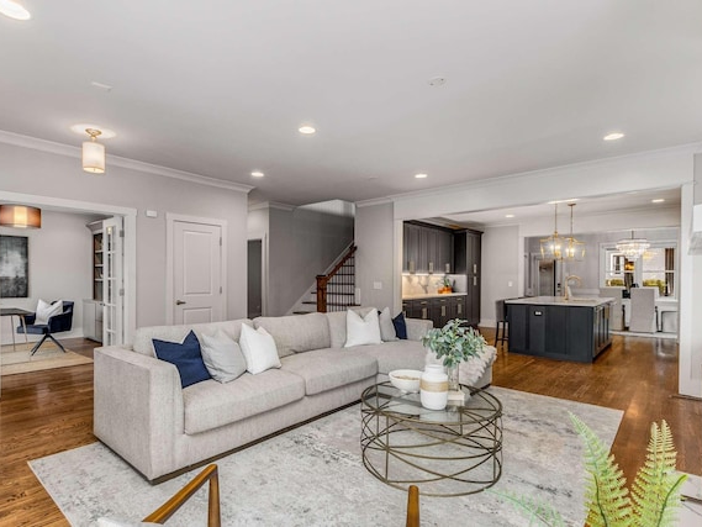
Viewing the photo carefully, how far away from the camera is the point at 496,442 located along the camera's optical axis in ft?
9.17

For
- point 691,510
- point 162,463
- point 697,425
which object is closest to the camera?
point 691,510

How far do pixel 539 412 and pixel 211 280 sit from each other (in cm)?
436

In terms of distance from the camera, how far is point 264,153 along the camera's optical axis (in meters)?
4.62

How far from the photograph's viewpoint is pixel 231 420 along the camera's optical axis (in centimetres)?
282

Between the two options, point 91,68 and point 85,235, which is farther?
point 85,235

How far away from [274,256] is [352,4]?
612 cm

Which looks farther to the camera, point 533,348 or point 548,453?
point 533,348

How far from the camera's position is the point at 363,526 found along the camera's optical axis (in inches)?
84.4

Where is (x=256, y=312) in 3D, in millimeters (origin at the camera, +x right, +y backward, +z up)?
(-1972, -8506, -1020)

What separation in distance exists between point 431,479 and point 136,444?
1.89 m

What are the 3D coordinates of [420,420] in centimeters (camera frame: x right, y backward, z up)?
(42, -253, -96)

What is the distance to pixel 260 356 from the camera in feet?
11.3

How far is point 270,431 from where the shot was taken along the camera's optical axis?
10.4 ft

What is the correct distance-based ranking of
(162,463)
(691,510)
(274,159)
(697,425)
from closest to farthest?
(691,510) → (162,463) → (697,425) → (274,159)

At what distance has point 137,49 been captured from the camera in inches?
98.6

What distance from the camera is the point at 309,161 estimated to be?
4938mm

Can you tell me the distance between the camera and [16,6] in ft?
6.92

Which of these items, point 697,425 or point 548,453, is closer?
point 548,453

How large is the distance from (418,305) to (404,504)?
5571 millimetres

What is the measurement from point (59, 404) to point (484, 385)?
4415mm

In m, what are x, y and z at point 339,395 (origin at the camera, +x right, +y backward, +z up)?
(-0.11, -3.79, -1.21)

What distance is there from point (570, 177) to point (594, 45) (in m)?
2.94
